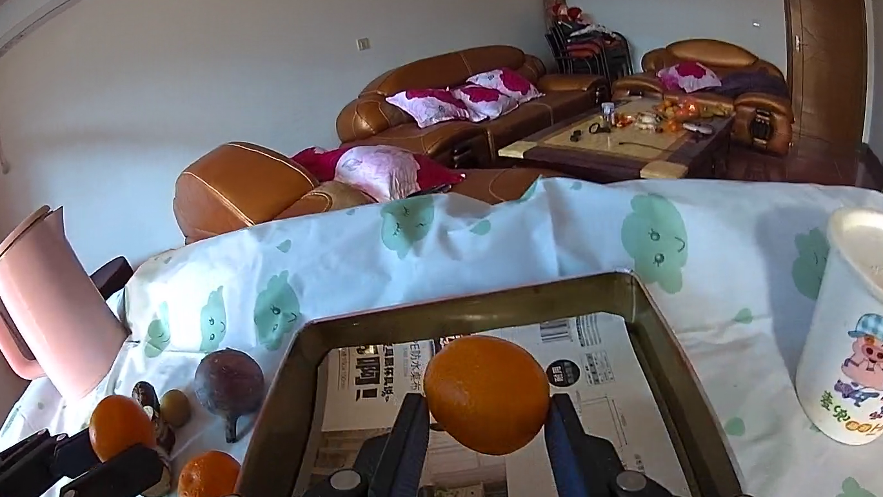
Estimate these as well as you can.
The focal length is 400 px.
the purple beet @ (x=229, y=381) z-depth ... 20.9 centimetres
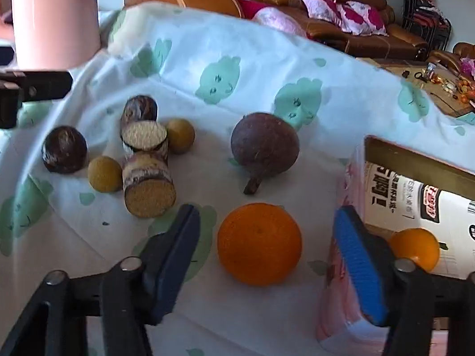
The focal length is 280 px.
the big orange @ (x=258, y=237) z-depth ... 13.3 centimetres
